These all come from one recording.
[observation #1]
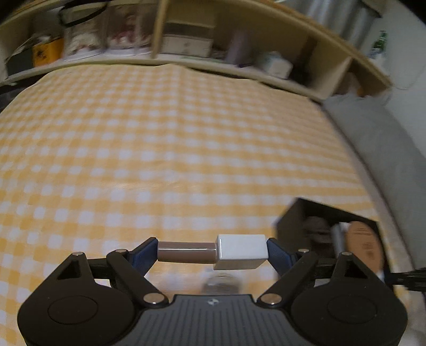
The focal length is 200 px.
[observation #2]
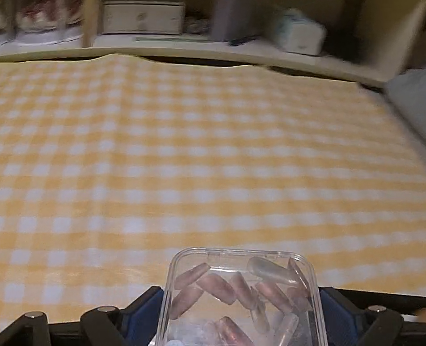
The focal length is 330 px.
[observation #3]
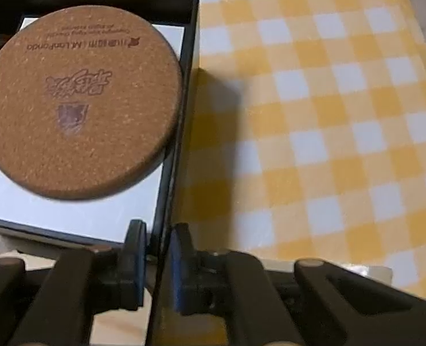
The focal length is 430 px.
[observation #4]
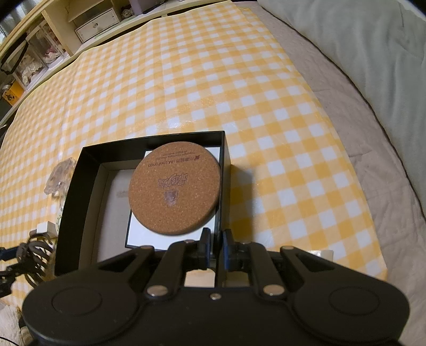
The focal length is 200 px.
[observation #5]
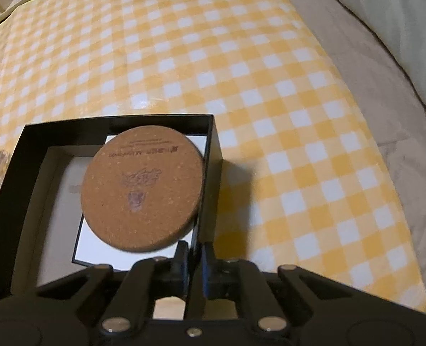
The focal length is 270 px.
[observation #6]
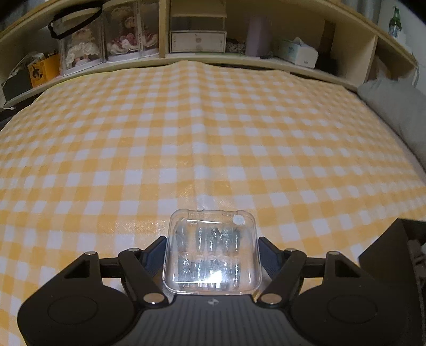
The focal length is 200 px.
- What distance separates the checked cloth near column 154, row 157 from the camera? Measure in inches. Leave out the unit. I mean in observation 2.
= 16.1
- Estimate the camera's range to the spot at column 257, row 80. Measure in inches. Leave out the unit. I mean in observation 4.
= 11.4
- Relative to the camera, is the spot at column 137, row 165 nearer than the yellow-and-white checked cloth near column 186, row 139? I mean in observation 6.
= Yes.
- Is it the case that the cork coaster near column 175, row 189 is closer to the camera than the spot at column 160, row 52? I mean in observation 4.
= Yes.
